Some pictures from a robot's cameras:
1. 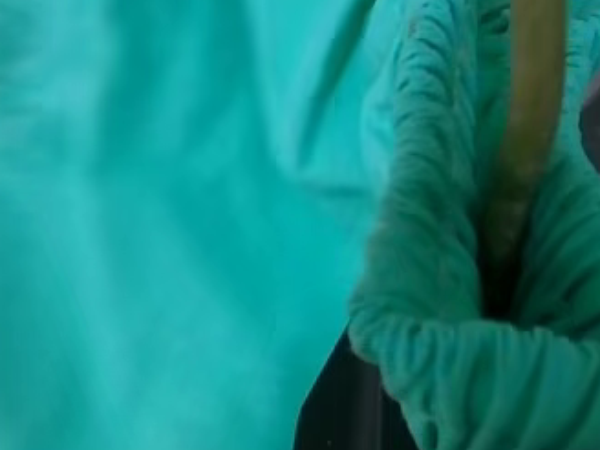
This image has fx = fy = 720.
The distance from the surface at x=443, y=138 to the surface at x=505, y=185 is seven millimetres.
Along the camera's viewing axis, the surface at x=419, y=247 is sixty-one millimetres out.
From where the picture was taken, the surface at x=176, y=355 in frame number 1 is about two hundred three millimetres away.
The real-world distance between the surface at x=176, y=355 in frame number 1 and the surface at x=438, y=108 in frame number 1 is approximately one hundred fifty-one millimetres.
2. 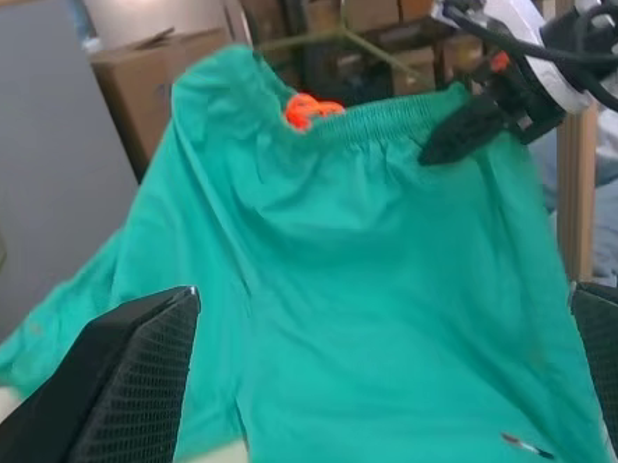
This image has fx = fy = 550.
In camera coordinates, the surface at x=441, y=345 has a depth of four hundred six millimetres.
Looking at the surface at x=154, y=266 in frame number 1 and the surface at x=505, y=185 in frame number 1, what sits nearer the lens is the surface at x=505, y=185 in frame number 1.
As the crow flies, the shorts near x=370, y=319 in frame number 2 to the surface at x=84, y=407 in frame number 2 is three hundred seventy-nine millimetres.
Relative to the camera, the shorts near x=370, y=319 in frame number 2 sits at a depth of four hundred thirty-three millimetres.
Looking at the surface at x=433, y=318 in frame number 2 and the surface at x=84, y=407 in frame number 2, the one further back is the surface at x=433, y=318 in frame number 2.
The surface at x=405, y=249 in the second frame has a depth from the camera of four hundred twenty-three millimetres.
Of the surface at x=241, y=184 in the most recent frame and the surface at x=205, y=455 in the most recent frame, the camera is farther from the surface at x=241, y=184 in the most recent frame.
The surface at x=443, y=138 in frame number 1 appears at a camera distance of sixty-six millimetres.
